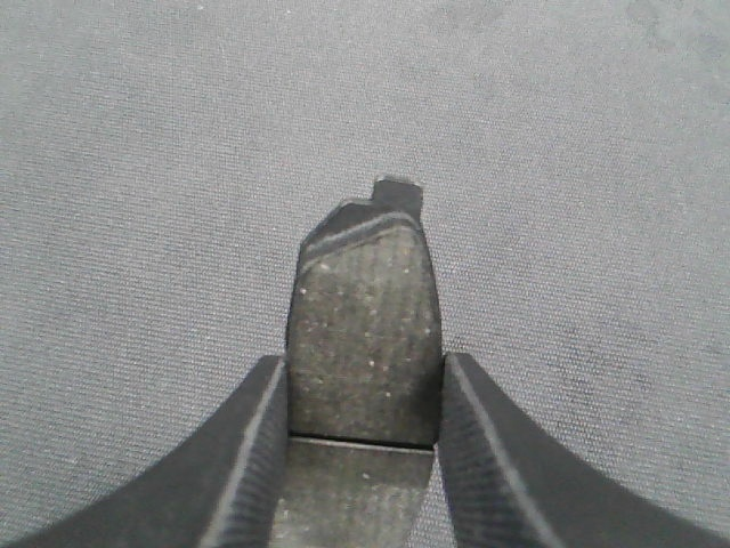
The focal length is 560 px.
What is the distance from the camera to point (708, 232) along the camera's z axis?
1.015ft

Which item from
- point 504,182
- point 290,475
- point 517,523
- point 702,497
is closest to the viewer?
point 517,523

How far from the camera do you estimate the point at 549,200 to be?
31.6cm

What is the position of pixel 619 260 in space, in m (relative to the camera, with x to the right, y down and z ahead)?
(0.136, 0.003, 0.302)

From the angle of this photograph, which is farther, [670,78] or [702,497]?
[670,78]

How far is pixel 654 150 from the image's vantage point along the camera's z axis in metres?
0.330

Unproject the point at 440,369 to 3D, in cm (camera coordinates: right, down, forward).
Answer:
(1.6, 2.4, 12.1)

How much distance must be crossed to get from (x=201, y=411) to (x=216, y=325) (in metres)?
0.042

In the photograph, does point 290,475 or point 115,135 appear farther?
point 115,135

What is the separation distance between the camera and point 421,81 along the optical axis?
34.9cm

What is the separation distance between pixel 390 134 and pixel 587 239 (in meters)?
0.125

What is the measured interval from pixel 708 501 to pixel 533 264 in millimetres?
133

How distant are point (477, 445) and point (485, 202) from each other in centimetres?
23.6

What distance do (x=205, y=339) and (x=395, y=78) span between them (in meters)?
0.193

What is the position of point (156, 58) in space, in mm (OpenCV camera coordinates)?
(-129, -122, 353)

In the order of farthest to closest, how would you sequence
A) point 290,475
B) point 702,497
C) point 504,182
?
point 504,182, point 702,497, point 290,475

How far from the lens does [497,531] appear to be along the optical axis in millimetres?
75

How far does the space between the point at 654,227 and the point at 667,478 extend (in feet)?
0.424

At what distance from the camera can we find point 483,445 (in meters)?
0.088

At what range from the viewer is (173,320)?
28.3cm

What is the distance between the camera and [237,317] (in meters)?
0.284

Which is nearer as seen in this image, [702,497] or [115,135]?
[702,497]

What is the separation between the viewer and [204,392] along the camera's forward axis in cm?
26.9
